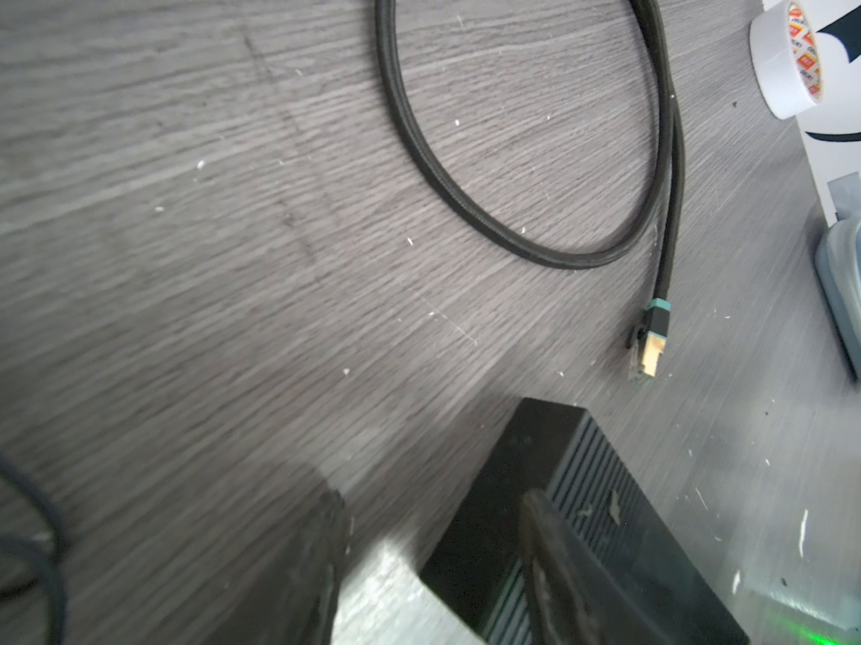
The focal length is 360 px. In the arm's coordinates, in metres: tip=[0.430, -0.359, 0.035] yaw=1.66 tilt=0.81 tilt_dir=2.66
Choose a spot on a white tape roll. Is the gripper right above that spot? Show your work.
White tape roll: pixel (788, 61)
Spot straight below the gripper: (397, 499)
Error right in the picture ≈ 0.340 m
Error up in the picture ≈ 0.279 m
Picture right, in the arm's axes = (cos(yaw), sin(yaw)) = (cos(1.66), sin(1.66)) = (-0.089, 0.996)
Picture up, in the arm's axes = (-sin(yaw), cos(yaw)) = (-0.996, -0.089)
Move = error right * picture right + error up * picture up = 0.340 * (-0.089, 0.996) + 0.279 * (-0.996, -0.089) = (-0.308, 0.314) m
Goal = tip + move = (0.430, -0.359) + (-0.308, 0.314) = (0.122, -0.045) m
Distance to move = sqrt((-0.308)^2 + 0.314^2) = 0.440 m
Lined up (within 0.02 m)? 0.440 >= 0.02, so no
